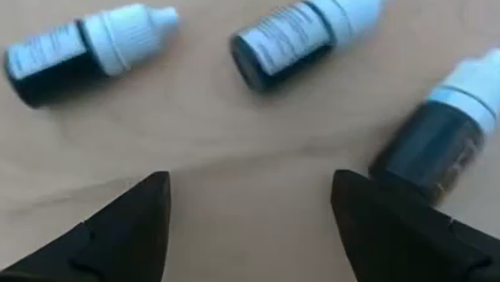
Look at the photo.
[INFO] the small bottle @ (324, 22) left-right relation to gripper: right
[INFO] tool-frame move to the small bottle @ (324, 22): right 0.8 inches, up 1.6 inches, forward 0.6 inches
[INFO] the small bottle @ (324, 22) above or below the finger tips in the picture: above
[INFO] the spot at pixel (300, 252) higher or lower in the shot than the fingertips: lower
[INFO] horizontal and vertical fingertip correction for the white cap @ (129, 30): left 1.3 inches, up 1.5 inches
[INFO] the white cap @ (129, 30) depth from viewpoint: 4.5 inches
